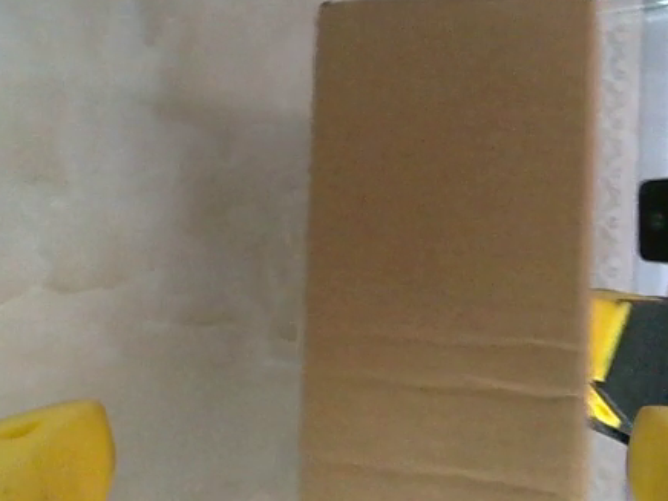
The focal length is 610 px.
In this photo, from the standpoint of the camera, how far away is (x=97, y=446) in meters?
0.095

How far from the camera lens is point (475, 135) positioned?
0.101m

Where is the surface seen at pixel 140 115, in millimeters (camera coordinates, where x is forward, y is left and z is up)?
(152, 49, 34)

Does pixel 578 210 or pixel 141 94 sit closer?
pixel 578 210

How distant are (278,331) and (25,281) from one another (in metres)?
0.082

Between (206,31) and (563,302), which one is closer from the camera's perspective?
(563,302)

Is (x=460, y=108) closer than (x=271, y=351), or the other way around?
(x=460, y=108)

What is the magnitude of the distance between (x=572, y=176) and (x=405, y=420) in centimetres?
5.1

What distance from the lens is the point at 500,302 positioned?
0.102m

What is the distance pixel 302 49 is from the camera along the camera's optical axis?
19.7 centimetres

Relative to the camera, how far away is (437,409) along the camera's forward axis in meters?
0.106

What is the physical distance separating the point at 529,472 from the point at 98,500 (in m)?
0.070

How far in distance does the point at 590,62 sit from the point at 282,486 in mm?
164

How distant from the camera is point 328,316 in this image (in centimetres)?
11.0

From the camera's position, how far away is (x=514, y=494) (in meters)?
0.104

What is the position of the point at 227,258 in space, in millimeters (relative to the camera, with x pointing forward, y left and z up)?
(178, 31, -2)

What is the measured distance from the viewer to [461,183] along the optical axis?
10.2cm
